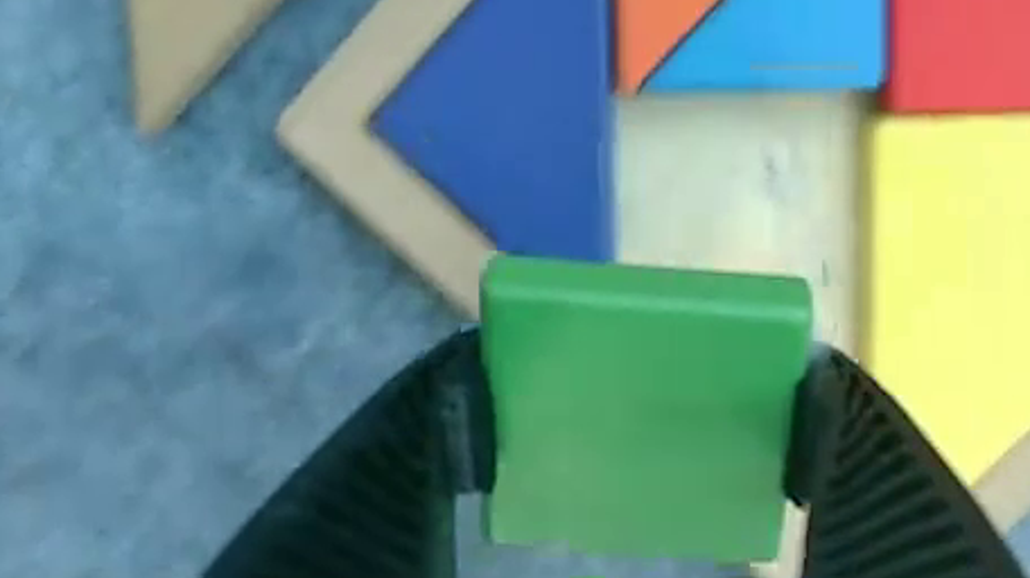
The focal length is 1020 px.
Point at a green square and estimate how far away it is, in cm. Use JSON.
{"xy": [642, 416], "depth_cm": 12.0}
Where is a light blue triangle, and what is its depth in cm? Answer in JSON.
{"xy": [789, 10], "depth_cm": 14.0}
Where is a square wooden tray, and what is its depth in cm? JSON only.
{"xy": [437, 206], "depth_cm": 14.7}
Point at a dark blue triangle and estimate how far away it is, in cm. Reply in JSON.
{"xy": [511, 102], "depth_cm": 14.4}
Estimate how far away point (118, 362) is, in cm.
16.0
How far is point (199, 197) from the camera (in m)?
0.156
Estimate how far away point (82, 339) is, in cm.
15.9
